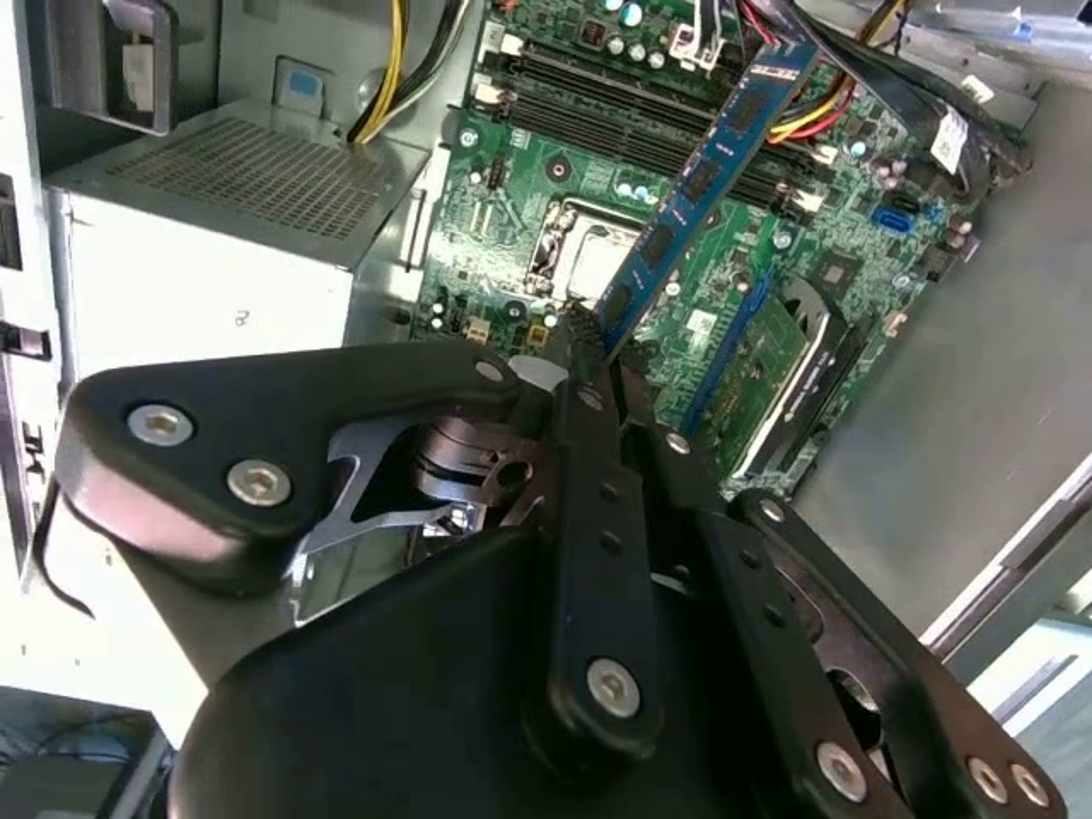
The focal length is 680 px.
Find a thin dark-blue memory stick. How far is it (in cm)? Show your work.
Position in the image: (782, 67)
Edges: (603, 329), (797, 43)
Size in the image = sqrt((797 - 603)^2 + (329 - 43)^2) = 346 px
Real size ≈ 7.4 cm
Distance = focal length * real size / size in the image = 680 * 7.4 / 346 = 14.5 cm
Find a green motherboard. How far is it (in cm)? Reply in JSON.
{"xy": [577, 132], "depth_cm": 29.7}
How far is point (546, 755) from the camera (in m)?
0.061
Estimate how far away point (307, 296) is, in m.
0.193
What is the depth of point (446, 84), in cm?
29.9
